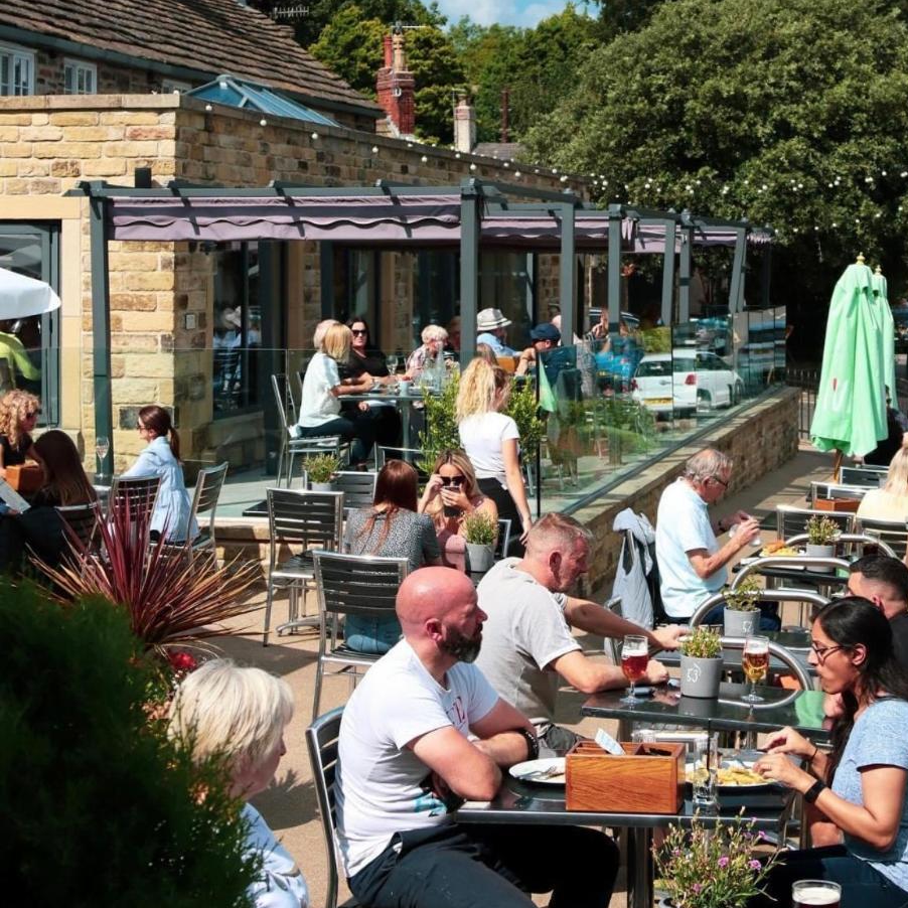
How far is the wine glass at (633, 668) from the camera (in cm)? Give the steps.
Opposite edges: (635, 635), (635, 700)
Actual span ≈ 22.9 cm
Apparent span = 700 − 635 = 65 px
Focal length ≈ 1730 px
Distance from the camera = focal length × actual span ÷ apparent span = 1730 × 22.9 ÷ 65 = 609.5 cm
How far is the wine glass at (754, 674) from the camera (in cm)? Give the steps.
Opposite edges: (756, 636), (755, 704)
Actual span ≈ 24.5 cm
Apparent span = √((756 − 755)² + (704 − 636)²) = 68 px
Distance from the camera = focal length × actual span ÷ apparent span = 1730 × 24.5 ÷ 68 = 623.3 cm
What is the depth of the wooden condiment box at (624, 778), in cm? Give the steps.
Opposite edges: (565, 776), (684, 780)
Actual span ≈ 32.5 cm
Apparent span = √((684 − 565)² + (780 − 776)²) = 119 px
Distance from the camera = focal length × actual span ÷ apparent span = 1730 × 32.5 ÷ 119 = 472.5 cm
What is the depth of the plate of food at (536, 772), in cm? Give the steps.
Opposite edges: (508, 772), (565, 772)
Actual span ≈ 16.5 cm
Apparent span = 565 − 508 = 57 px
Distance from the camera = focal length × actual span ÷ apparent span = 1730 × 16.5 ÷ 57 = 500.8 cm
